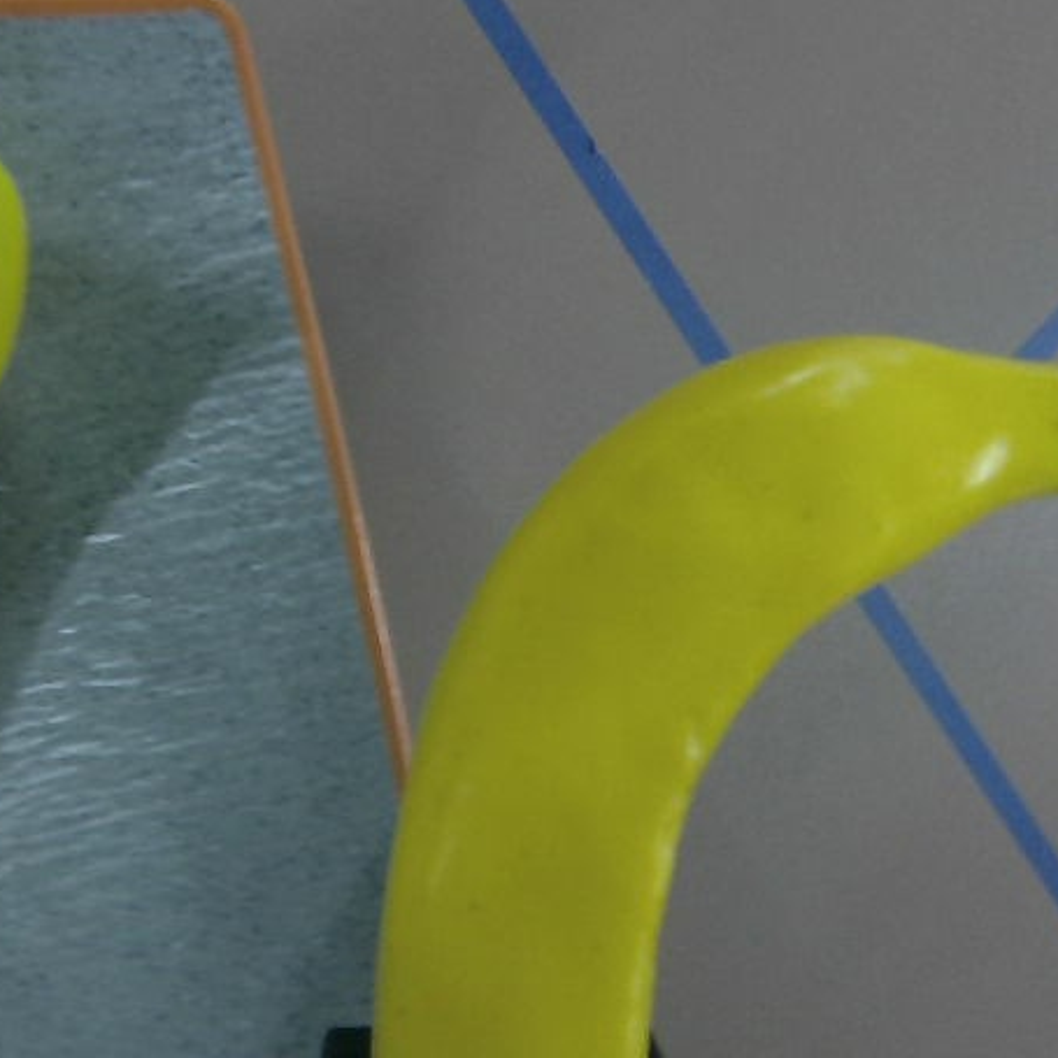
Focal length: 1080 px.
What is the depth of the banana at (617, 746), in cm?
13.6
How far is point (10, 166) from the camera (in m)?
0.18
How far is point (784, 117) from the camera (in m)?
0.31
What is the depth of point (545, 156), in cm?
28.1
